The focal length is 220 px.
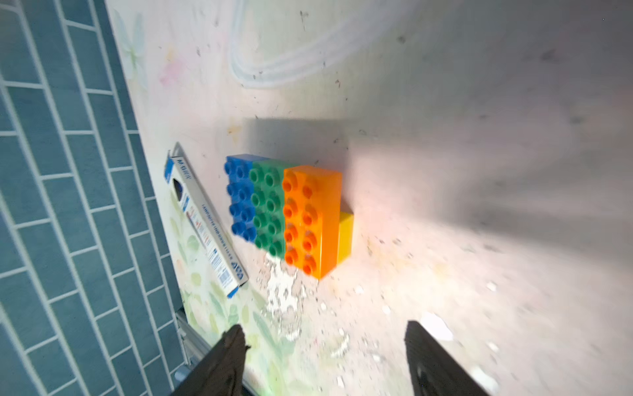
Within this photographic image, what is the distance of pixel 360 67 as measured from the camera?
141 millimetres

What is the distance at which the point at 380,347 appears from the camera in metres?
0.18

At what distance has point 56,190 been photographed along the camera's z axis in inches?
14.21

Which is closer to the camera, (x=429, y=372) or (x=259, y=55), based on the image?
(x=429, y=372)

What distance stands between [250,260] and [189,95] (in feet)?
0.67

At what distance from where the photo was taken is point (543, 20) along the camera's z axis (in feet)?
0.30

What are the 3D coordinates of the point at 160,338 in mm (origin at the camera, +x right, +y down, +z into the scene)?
(-373, 293, 520)

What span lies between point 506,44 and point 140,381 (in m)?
0.77

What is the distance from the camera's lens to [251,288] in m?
0.29

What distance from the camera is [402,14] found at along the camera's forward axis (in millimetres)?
120

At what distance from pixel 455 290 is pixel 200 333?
52.4cm

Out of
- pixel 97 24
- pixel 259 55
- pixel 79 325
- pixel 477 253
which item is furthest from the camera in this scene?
pixel 79 325

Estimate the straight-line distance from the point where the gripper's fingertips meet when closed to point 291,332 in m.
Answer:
0.19

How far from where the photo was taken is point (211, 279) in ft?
1.19

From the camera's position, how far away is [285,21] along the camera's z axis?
6.58 inches

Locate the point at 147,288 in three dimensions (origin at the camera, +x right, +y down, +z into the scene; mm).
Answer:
(-376, 173, 487)

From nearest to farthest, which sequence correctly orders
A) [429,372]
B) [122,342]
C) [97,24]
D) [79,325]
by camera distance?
[429,372], [97,24], [79,325], [122,342]

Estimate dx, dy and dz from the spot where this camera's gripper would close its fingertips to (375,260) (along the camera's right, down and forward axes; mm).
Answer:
(41, -12, 70)

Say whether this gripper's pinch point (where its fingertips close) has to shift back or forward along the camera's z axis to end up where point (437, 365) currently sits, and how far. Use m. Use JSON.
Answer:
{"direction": "back", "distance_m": 0.026}

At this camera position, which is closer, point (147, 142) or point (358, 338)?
point (358, 338)

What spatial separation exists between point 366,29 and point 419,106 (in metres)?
0.06

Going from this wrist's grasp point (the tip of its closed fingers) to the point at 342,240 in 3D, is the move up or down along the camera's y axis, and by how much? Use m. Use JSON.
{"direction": "up", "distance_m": 0.027}

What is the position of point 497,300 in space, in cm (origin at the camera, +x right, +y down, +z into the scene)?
(9.9, 5.0, 12.3)

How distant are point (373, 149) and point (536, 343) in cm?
13.2

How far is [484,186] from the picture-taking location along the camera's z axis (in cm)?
11.5

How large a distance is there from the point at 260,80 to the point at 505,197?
194 millimetres

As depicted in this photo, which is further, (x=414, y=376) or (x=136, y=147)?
(x=136, y=147)
